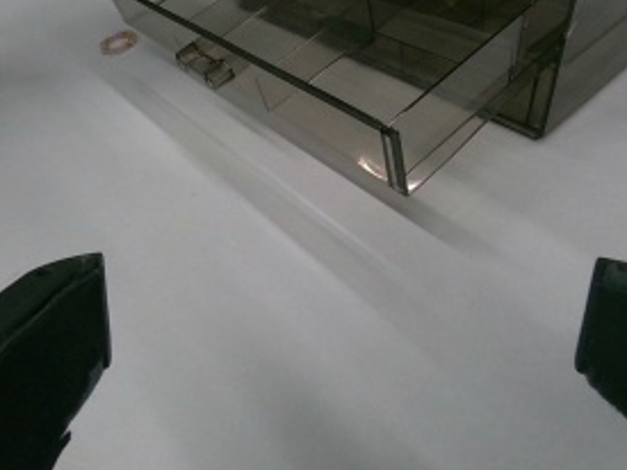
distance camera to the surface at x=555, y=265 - 18cm.
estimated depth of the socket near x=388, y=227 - Not in view.
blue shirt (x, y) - No blue shirt visible.
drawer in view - Yep.
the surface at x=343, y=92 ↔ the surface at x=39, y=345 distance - 23cm.
